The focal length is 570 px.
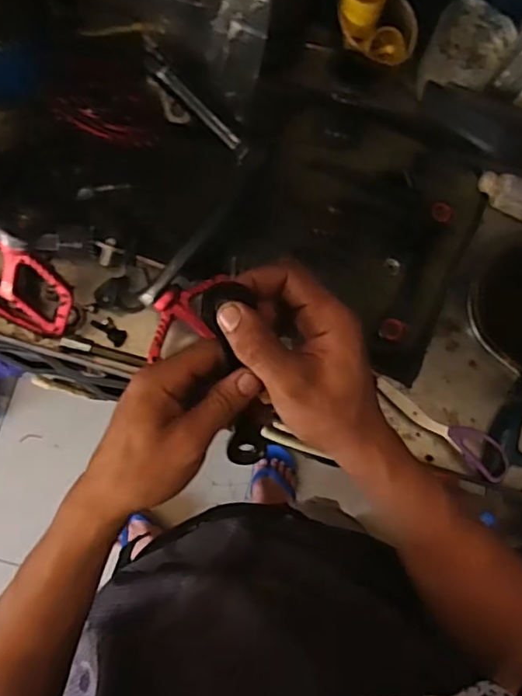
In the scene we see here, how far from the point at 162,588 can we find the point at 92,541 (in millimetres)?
131

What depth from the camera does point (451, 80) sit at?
21.43 inches

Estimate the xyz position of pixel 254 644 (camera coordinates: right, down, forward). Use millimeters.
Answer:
(-4, 167, 314)

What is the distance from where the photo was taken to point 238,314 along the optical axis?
0.330 meters

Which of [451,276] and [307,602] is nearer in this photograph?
[307,602]

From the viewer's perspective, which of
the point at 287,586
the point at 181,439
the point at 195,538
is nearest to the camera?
the point at 181,439

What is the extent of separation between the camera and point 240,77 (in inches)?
21.67

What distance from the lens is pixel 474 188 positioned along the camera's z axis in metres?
0.605

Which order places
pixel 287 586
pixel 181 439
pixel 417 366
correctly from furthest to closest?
pixel 417 366, pixel 287 586, pixel 181 439

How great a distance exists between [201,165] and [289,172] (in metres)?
0.087

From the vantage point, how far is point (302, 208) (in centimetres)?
58.5

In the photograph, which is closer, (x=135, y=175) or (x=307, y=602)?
(x=307, y=602)

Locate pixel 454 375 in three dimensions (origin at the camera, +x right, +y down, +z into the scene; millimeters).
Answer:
(204, 29, 586)

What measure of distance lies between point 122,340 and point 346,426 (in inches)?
11.88

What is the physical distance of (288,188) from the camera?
0.583 metres

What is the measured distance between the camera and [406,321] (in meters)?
0.582

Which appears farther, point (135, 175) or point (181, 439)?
point (135, 175)

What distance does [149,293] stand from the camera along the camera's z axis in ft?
1.688

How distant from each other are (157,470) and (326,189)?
1.200 feet

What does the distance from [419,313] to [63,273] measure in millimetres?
362

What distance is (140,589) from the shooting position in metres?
0.476

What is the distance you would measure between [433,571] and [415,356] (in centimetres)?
26.5

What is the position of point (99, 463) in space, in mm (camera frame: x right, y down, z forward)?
(-99, 71, 355)
